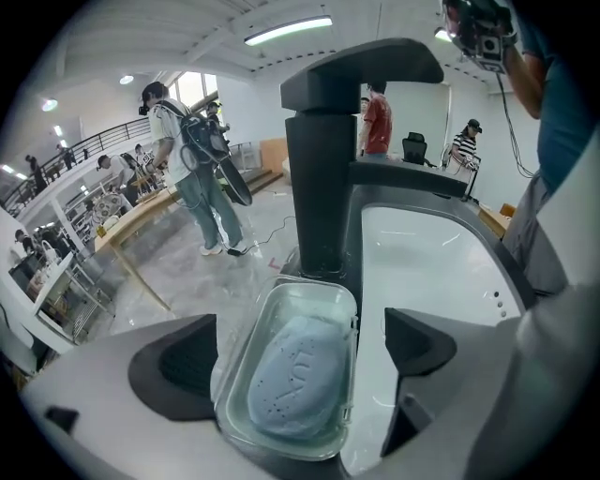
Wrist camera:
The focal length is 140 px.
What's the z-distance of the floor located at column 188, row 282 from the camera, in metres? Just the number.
1.12
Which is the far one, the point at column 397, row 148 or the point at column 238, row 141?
point at column 238, row 141
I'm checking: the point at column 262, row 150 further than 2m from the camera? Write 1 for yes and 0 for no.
1
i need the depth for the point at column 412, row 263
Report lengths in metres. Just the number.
0.31
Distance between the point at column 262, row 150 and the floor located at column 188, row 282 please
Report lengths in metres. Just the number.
3.62
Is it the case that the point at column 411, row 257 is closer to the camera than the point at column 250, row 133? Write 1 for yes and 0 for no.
1
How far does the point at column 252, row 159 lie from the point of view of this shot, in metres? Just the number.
3.46
